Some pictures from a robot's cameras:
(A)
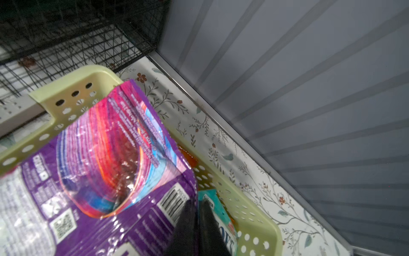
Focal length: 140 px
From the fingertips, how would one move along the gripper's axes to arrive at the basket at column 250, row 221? Right 3.1 inches, down 5.2 inches, forward 2.9 inches.
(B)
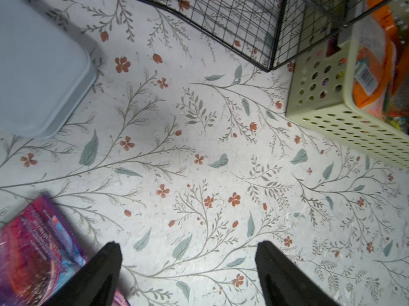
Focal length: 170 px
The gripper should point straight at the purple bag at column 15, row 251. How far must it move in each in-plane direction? Left 5.5 inches, down 1.7 inches.
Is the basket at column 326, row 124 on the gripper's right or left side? Right.
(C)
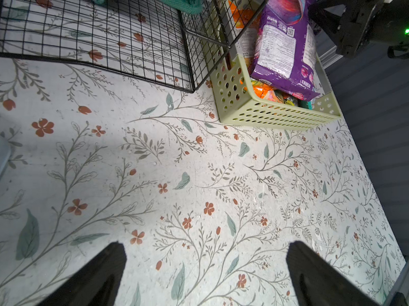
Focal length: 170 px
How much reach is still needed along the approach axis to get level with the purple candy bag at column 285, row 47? Around 10.0 inches.
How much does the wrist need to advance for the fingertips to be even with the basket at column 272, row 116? Around 8.9 inches.
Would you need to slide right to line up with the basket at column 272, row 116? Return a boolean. True
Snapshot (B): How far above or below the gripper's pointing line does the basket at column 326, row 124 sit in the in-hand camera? Up 0.7 inches.
